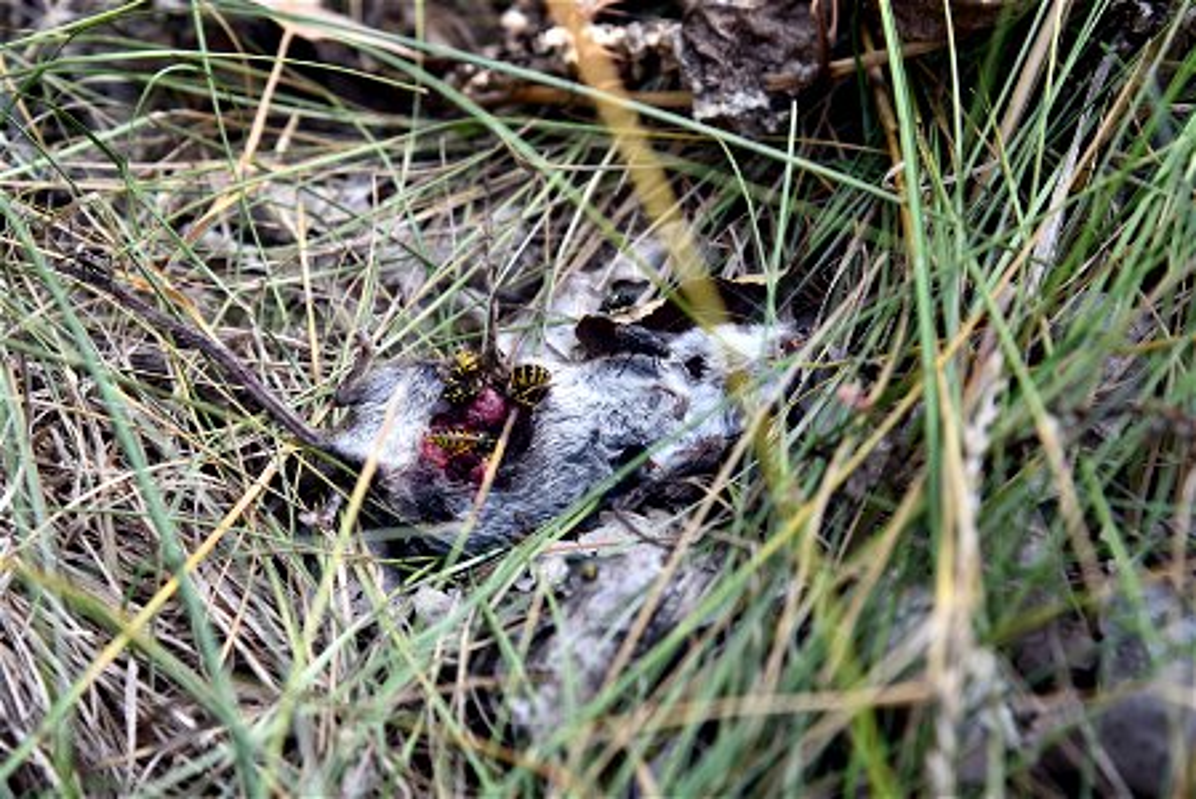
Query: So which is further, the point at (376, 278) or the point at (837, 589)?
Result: The point at (376, 278).
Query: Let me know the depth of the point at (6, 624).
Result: 36.5 cm.
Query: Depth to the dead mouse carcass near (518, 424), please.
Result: 40.4 cm.
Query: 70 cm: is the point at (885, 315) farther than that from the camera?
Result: Nope.
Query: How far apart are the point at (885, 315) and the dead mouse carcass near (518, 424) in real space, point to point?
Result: 8.0 cm.
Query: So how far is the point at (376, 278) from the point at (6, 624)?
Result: 12.5 cm.
